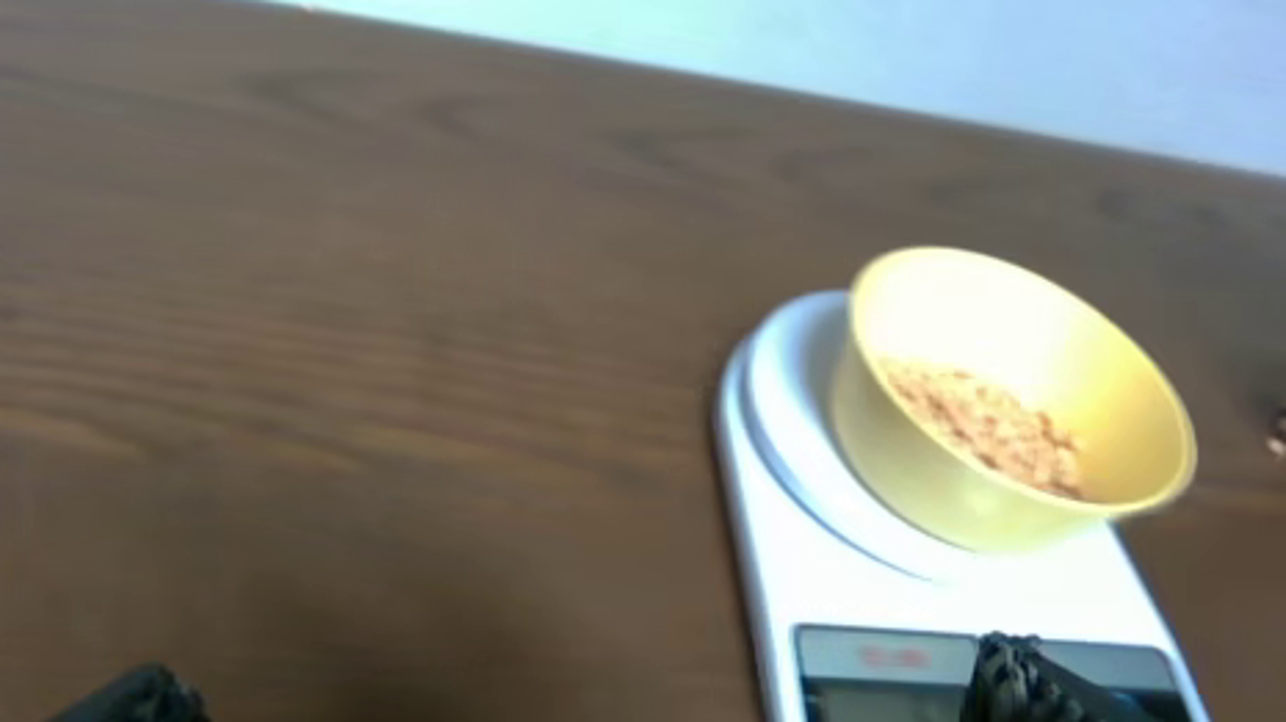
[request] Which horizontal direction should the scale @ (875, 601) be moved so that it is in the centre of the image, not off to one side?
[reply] left
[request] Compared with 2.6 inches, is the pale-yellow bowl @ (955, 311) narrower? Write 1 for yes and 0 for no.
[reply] 0
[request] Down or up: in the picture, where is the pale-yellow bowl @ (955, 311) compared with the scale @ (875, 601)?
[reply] up
